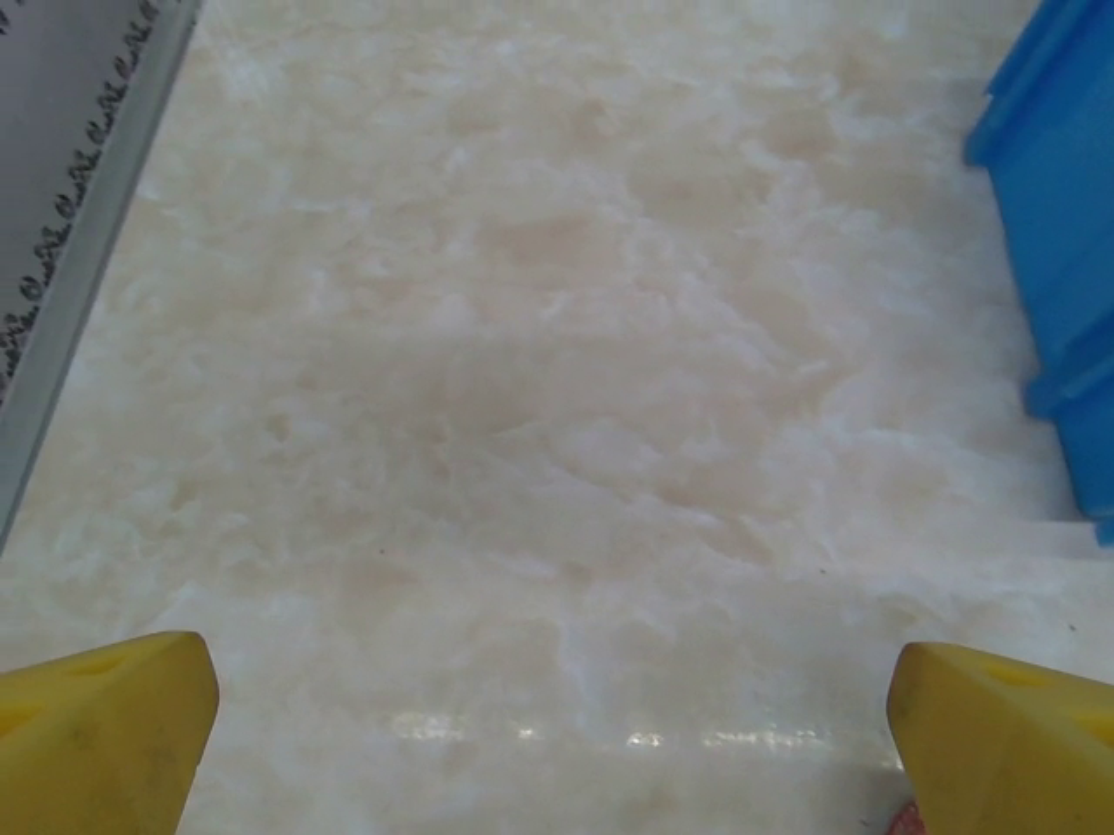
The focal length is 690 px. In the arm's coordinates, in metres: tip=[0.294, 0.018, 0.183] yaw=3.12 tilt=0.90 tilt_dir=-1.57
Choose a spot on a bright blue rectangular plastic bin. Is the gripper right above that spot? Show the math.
Bright blue rectangular plastic bin: pixel (1041, 140)
Going straight down, the gripper lands at: (561, 720)
Error right in the image ~ 0.208 m
Error up in the image ~ 0.231 m
Image right, in the arm's axes = (cos(yaw), sin(yaw)) = (cos(3.12), sin(3.12)) = (-1.000, 0.022)
Image up, in the arm's axes = (-sin(yaw), cos(yaw)) = (-0.022, -1.000)
Move = error right * image right + error up * image up = 0.208 * (-1.000, 0.022) + 0.231 * (-0.022, -1.000) = (-0.213, -0.226) m
Goal = tip + move = (0.294, 0.018) + (-0.213, -0.226) = (0.081, -0.208) m
Distance to move = sqrt((-0.213)**2 + (-0.226)**2) = 0.311 m
Lined up (within 0.02 m)? 0.311 >= 0.02, so no
